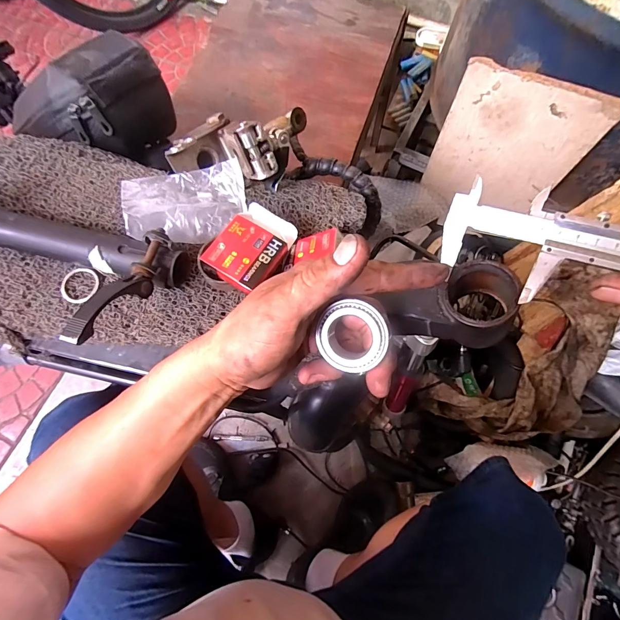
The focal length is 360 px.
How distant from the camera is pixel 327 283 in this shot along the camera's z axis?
7.81 inches

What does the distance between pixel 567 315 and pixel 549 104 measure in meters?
0.357

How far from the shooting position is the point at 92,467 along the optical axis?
0.859ft

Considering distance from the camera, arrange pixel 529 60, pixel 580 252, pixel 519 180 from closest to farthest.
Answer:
pixel 580 252 → pixel 529 60 → pixel 519 180

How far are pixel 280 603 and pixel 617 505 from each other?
629 millimetres

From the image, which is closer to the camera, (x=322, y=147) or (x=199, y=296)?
(x=199, y=296)

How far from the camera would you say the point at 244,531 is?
669 mm

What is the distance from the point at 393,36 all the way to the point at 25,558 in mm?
890

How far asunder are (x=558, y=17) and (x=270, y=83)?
44.1cm

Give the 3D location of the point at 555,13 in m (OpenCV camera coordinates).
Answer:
(0.335, -0.404, 0.487)

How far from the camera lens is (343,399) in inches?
22.60

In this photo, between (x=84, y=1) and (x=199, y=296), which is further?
(x=84, y=1)

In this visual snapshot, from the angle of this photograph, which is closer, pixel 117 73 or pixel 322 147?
pixel 117 73

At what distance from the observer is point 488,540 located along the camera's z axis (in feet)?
1.312

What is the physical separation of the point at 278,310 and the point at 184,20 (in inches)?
61.79

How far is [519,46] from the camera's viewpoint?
0.550m

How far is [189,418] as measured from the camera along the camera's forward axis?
266 millimetres

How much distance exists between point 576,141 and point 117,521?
0.789 m

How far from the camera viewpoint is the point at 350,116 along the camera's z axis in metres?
0.625

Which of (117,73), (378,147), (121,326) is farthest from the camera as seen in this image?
(378,147)

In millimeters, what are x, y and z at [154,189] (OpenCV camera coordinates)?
(-151, -117, 351)

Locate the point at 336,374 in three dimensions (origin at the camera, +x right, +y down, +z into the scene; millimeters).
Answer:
(19, 48, 264)

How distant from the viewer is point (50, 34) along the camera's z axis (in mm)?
1321
